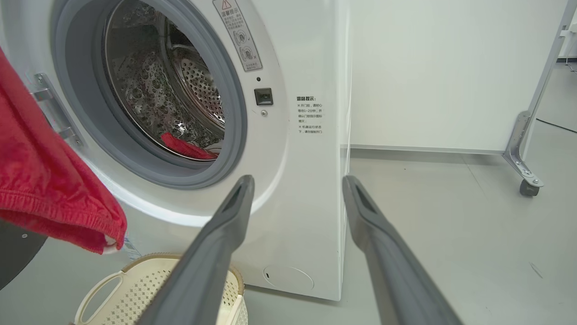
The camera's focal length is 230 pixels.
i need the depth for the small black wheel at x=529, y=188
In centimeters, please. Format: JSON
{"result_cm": 67}
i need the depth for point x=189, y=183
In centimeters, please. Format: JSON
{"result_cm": 39}
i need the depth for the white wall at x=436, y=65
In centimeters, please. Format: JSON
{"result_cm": 70}
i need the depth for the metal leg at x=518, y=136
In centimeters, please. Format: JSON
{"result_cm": 75}
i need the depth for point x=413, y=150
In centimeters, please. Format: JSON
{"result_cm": 88}
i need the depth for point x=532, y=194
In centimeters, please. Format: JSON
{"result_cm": 67}
